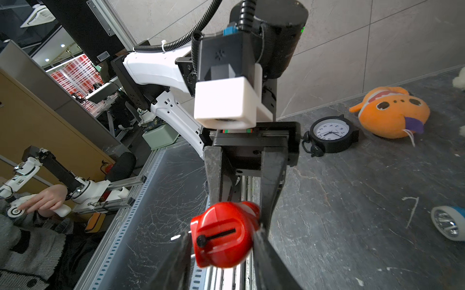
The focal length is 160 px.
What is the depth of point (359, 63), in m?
0.553
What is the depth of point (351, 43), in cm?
52.1
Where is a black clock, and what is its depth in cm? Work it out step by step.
Pixel: (331, 135)
Edges: (325, 117), (333, 152)
Size in pixels = √((333 - 325)² + (152 - 117)²) = 36 px
Real size ≈ 10.9 cm
Distance from the camera = focal length × real size / size in pixels = 160 × 10.9 / 36 = 48.4 cm
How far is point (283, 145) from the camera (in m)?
0.146
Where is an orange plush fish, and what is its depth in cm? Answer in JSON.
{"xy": [393, 114], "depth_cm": 36.2}
